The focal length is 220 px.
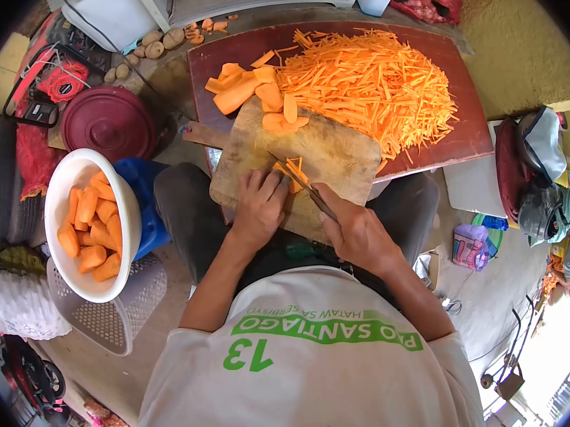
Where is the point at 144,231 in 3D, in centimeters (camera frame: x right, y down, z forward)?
(-36.8, 4.2, 48.7)

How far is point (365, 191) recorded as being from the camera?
0.41 m

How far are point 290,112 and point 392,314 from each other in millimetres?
381

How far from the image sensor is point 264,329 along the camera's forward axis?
0.23 metres

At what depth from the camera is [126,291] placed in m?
0.51

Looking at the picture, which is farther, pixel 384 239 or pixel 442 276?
pixel 442 276

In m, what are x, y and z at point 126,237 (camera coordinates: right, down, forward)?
(-0.313, 0.043, 0.344)

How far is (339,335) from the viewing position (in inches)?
8.70

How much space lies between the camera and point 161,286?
29.99 inches

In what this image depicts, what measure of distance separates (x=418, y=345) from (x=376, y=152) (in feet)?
1.17

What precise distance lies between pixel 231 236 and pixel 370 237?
0.23m

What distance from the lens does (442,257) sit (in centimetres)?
94.3

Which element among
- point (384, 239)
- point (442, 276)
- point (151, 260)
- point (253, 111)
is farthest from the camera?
point (442, 276)

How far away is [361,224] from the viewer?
0.941 ft

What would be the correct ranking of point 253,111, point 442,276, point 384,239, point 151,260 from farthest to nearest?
point 442,276 → point 151,260 → point 253,111 → point 384,239

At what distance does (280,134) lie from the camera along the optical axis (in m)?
0.39

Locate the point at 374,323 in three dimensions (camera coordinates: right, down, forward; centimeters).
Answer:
(11.3, 13.8, 23.4)

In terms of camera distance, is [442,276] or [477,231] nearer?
[477,231]

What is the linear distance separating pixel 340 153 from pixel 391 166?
0.438 feet

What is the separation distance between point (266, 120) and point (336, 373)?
40.3 cm

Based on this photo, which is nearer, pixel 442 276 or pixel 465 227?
pixel 465 227

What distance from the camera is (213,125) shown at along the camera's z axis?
1.305ft

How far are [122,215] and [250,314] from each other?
12.15 inches
